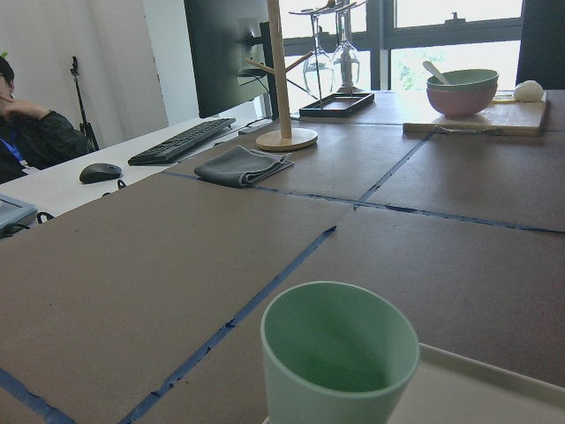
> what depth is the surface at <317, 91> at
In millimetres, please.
Around 1042 millimetres.
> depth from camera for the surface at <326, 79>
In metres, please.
Its depth is about 1.069 metres.
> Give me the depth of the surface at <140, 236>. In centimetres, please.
Roughly 51.7 centimetres from the viewpoint.
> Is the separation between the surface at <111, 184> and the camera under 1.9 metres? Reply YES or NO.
YES
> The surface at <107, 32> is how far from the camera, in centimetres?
About 216.1 centimetres.
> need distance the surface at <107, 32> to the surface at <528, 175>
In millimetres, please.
2236 millimetres
